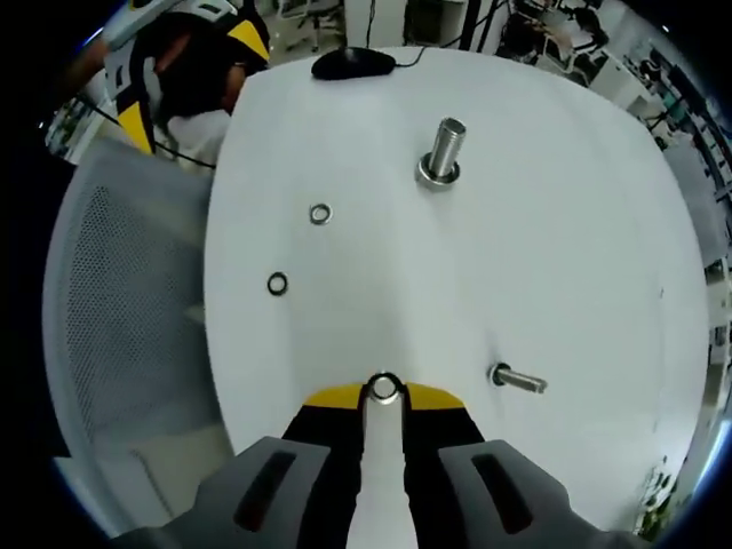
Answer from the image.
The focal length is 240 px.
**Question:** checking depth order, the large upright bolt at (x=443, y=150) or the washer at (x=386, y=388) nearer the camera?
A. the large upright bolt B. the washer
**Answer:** B. the washer

